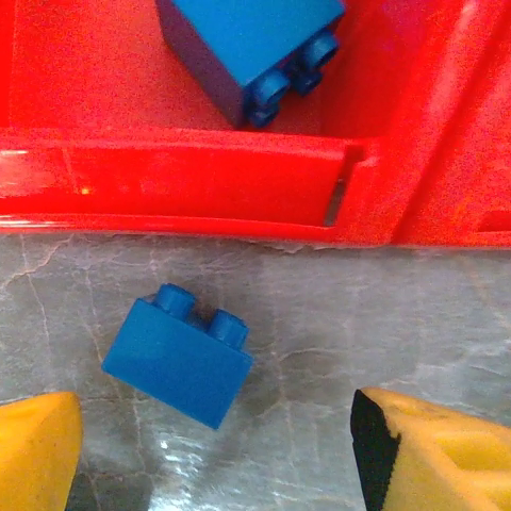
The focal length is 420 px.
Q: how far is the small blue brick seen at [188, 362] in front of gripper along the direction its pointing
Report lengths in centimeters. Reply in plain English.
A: Moving straight along its axis, the tool tip reaches the level of the small blue brick seen at [188, 362] after 0.8 cm.
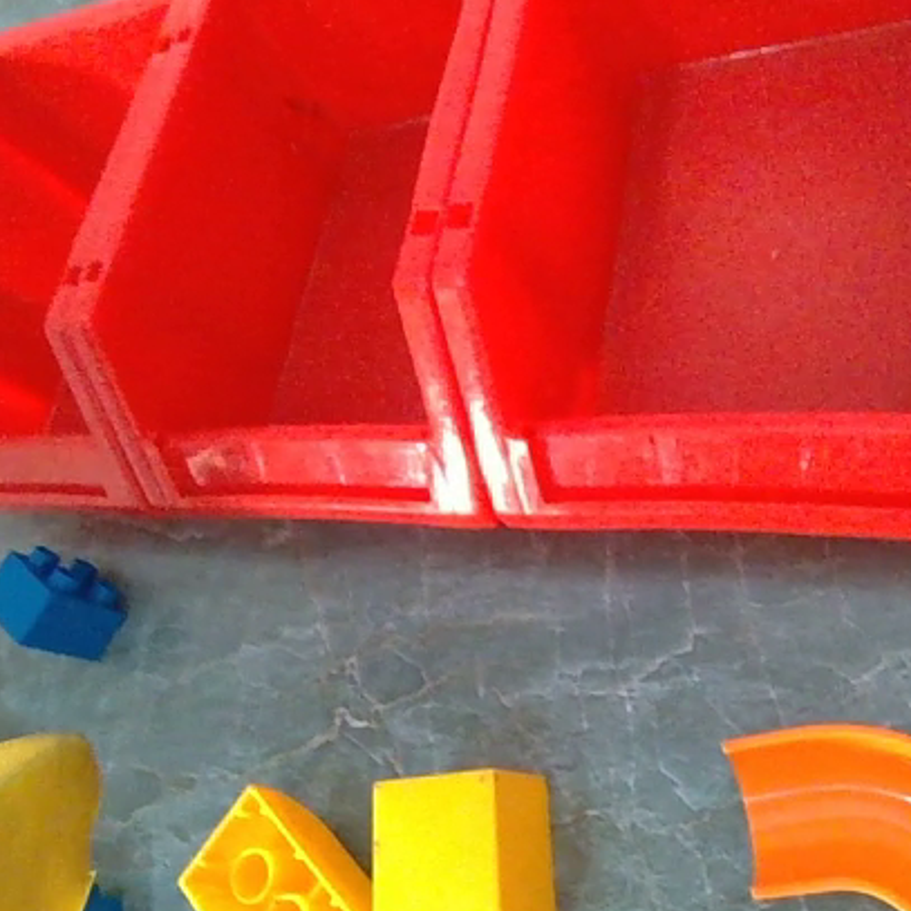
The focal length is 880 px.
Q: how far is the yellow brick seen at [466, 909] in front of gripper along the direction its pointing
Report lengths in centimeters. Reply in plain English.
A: Moving straight along its axis, the tool tip reaches the level of the yellow brick seen at [466, 909] after 5.6 cm.
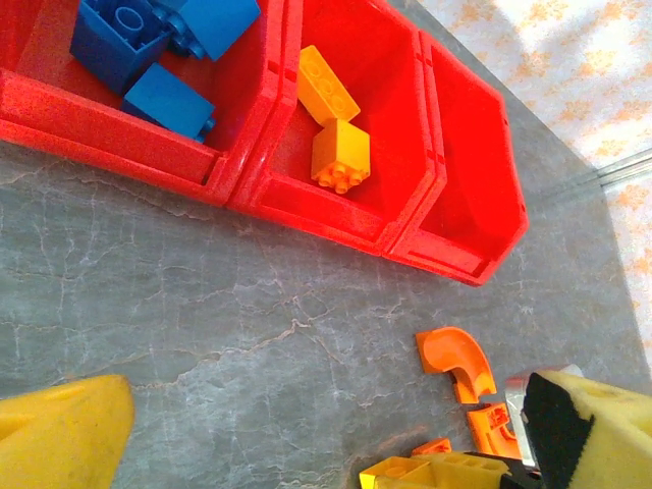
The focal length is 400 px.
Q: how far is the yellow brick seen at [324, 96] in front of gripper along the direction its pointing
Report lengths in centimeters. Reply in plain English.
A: Moving straight along its axis, the tool tip reaches the level of the yellow brick seen at [324, 96] after 25.8 cm.
